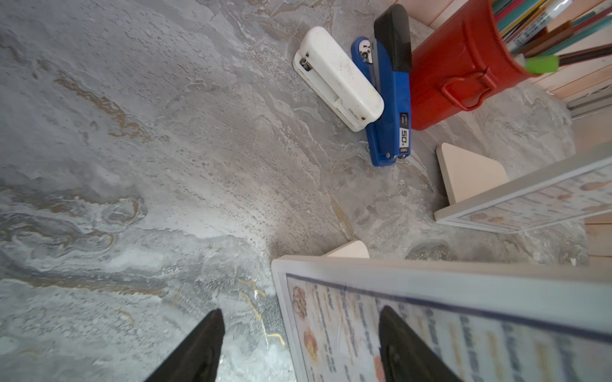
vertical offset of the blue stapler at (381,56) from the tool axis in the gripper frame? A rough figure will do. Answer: up by 11 cm
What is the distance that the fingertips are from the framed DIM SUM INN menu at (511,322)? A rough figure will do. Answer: around 7 cm
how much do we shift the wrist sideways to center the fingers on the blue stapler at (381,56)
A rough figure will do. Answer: right by 9 cm
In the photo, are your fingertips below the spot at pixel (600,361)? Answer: no
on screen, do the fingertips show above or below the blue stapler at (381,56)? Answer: below
